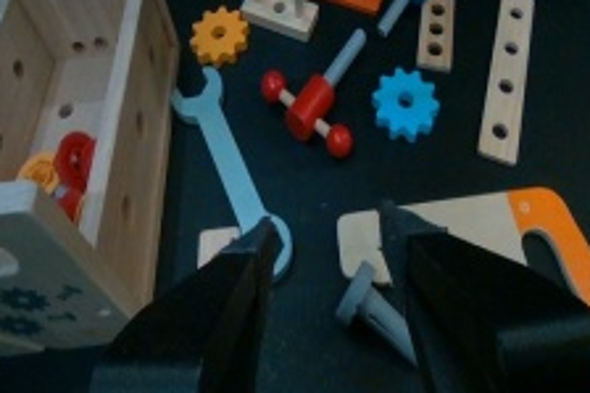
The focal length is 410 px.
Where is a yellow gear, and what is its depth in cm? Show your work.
Pixel: (219, 30)
Opposite edges: (214, 64), (225, 7)
Size in the image = √((225 - 214)² + (64 - 7)²) = 58 px
Physical size ≈ 5.4 cm
Distance = focal length · physical size / size in the image = 410 · 5.4 / 58 = 38.2 cm
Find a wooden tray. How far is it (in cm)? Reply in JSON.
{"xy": [61, 88], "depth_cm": 35.6}
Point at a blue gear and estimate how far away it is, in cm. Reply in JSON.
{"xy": [404, 98], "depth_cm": 35.2}
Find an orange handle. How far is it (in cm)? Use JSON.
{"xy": [567, 233], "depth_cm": 29.2}
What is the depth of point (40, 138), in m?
0.333
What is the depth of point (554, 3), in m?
0.403
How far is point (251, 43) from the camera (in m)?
0.391
